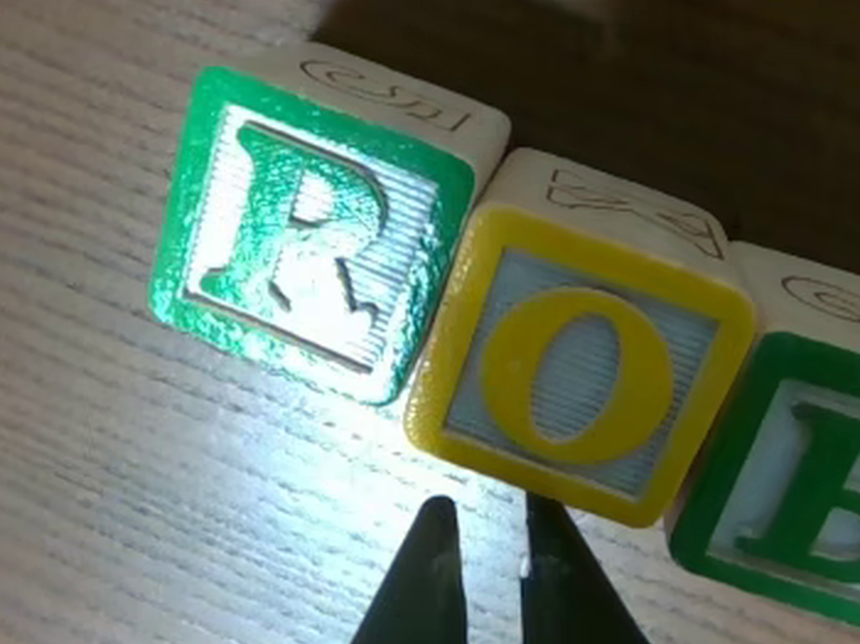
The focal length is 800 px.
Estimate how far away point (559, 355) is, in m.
0.081
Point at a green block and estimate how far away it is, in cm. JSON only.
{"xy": [337, 158], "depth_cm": 7.9}
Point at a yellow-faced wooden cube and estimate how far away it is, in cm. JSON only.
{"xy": [593, 330], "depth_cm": 8.0}
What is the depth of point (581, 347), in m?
0.080
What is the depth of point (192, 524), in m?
0.136
